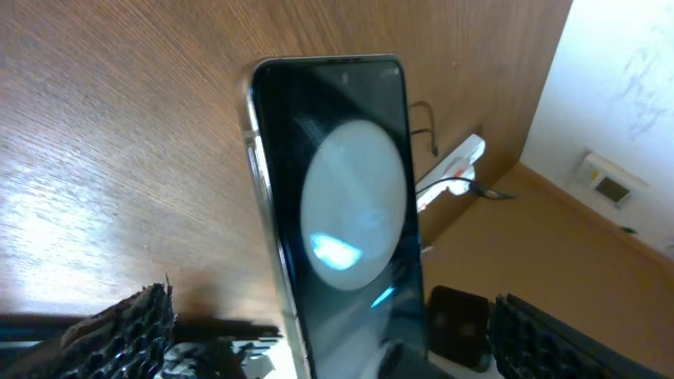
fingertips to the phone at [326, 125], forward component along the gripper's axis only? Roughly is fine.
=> Around 2 cm
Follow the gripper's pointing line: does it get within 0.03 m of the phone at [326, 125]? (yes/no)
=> No
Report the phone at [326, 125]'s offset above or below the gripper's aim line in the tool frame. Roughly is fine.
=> Up 5 cm
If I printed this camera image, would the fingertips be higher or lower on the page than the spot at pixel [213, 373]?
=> Higher
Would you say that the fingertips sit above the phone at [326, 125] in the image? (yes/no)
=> No
